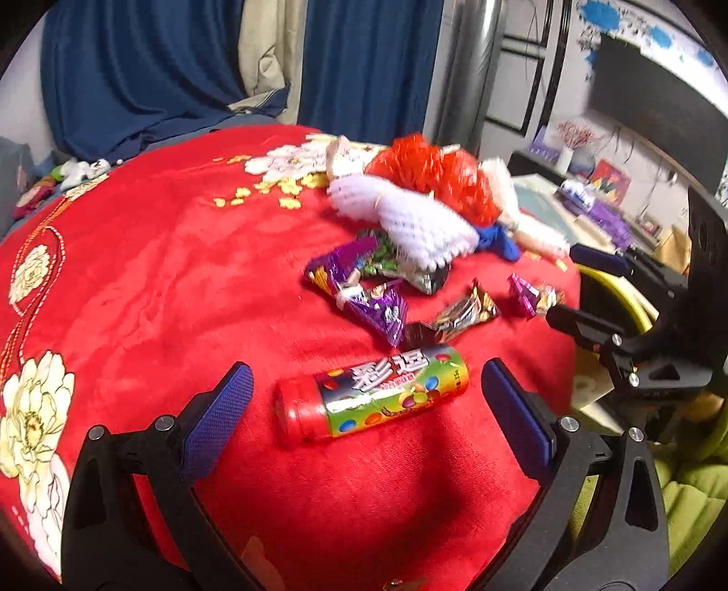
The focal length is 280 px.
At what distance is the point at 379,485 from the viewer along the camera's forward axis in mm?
104

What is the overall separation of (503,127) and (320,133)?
88.84 inches

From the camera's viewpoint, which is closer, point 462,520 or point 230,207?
point 462,520

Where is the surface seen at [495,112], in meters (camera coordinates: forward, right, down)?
(1.919, 1.168, -1.575)

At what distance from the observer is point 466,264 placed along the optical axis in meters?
0.230

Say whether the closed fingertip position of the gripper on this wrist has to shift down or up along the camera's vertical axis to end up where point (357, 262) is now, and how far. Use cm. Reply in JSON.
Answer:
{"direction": "up", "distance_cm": 5.3}

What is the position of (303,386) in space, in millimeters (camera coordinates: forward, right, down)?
(117, -27, 43)

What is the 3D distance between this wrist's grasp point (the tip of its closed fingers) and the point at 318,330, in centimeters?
4.4

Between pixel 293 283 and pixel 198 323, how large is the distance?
7.2cm

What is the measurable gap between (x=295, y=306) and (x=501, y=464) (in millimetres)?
154

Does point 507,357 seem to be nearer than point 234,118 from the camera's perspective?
Yes

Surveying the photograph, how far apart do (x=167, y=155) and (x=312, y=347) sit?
1.608 ft

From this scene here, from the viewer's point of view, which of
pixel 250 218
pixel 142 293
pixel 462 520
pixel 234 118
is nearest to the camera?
pixel 462 520

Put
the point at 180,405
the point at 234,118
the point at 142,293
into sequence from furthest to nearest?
the point at 234,118, the point at 142,293, the point at 180,405

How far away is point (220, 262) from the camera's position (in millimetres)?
195

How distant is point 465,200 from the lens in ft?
0.689

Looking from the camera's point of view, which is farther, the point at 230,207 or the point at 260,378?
the point at 230,207

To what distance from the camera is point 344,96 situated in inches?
61.62

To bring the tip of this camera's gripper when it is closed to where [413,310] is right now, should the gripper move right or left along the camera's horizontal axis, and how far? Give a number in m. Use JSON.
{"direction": "right", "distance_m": 0.033}

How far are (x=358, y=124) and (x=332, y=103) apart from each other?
284 millimetres

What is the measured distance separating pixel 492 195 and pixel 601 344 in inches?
6.08

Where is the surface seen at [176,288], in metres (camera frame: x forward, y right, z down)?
(0.171, -0.136, -0.001)

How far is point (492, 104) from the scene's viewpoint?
1.896 metres

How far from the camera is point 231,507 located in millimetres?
84

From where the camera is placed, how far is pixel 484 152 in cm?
222.7

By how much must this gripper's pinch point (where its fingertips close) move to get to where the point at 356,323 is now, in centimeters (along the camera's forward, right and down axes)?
(4.0, -0.4, -1.4)

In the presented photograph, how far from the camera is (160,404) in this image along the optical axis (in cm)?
11.1
